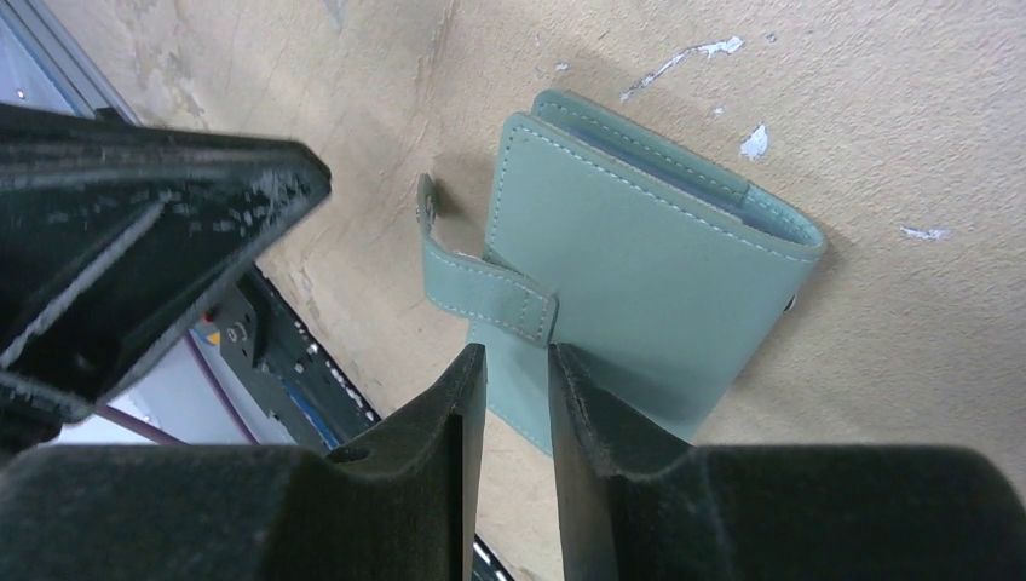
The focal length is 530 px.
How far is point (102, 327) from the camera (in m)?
0.128
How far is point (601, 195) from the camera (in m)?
0.118
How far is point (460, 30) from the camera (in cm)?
15.2
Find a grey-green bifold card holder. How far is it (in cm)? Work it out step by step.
Position in the image: (646, 263)
Edge pixels: (491, 201), (734, 377)
Span in the image = √((734 - 491)² + (377 - 201)²) = 300 px
Actual span ≈ 7.3 cm
Distance = focal length × actual span / span in the image = 530 × 7.3 / 300 = 12.9 cm
